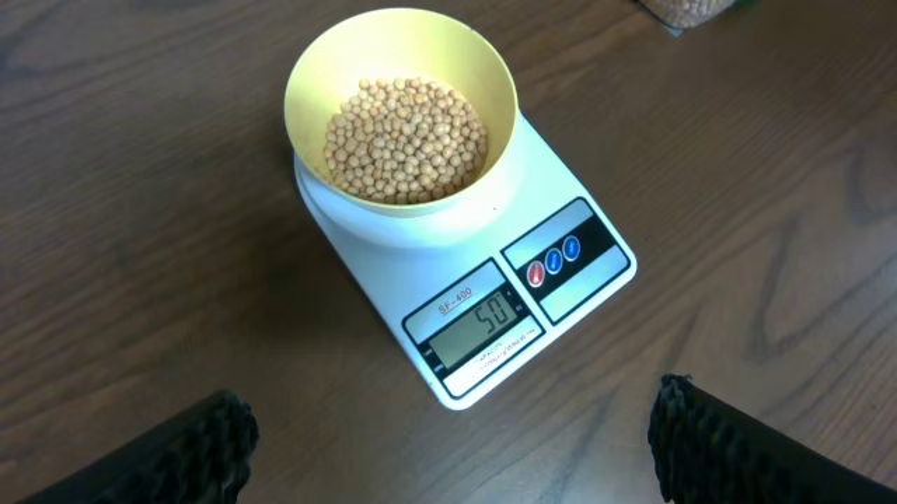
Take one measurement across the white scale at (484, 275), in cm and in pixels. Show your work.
Real size ≈ 15.0 cm
Edge pixels: (366, 293), (555, 155)
Apparent size = √((555 − 366)² + (293 − 155)²) = 234 px
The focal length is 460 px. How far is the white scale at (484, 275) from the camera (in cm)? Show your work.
Distance from the camera = focal length × real size ÷ apparent size = 460 × 15.0 ÷ 234 = 29.5 cm
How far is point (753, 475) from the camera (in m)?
0.06
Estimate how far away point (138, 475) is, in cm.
6.6
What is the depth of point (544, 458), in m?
0.26
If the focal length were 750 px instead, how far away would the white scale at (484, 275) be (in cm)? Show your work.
Distance from the camera = focal length × real size ÷ apparent size = 750 × 15.0 ÷ 234 = 48.1 cm
